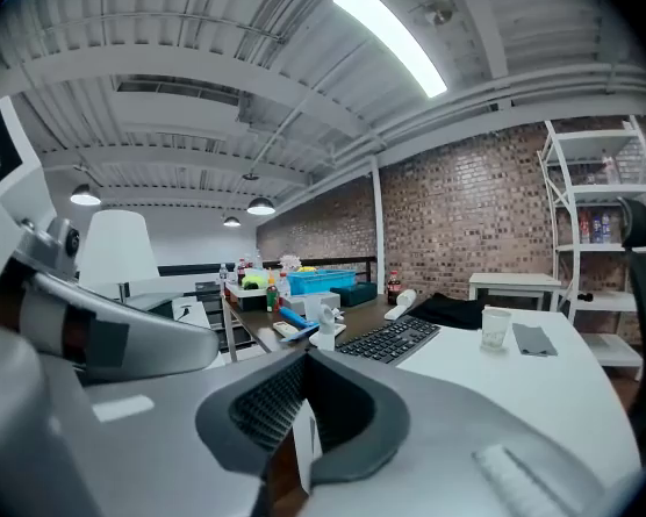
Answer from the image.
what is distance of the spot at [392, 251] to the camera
2.47m
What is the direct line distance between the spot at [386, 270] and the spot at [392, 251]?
0.29m
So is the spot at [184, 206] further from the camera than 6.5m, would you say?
no
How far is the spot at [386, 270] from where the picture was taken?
2.55m
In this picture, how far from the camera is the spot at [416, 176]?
2.13m
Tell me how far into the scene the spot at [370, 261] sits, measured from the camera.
2.53m
